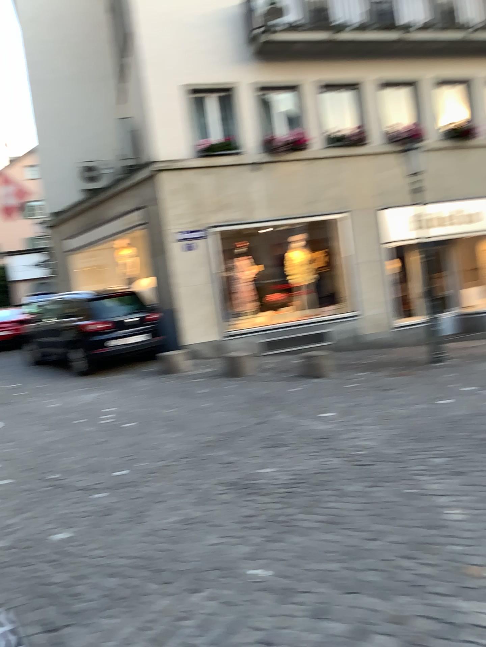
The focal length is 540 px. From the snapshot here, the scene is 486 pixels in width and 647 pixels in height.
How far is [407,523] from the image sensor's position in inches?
125

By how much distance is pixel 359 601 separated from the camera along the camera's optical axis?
7.95 ft

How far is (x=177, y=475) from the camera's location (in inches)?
171

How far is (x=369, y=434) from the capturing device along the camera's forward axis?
499 cm

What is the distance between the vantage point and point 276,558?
2.88 metres

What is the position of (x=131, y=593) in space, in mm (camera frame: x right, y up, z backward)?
(-547, -1379, -2668)

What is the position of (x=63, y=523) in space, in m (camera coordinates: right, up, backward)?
(-1.21, -1.41, -3.65)

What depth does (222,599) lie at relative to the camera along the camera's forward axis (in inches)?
100

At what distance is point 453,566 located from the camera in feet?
8.71

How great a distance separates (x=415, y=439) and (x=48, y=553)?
121 inches

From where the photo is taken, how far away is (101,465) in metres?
4.77

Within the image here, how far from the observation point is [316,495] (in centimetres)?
370

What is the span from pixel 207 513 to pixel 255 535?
50 cm

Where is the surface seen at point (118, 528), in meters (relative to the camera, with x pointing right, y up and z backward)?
(-0.79, -1.37, -3.46)
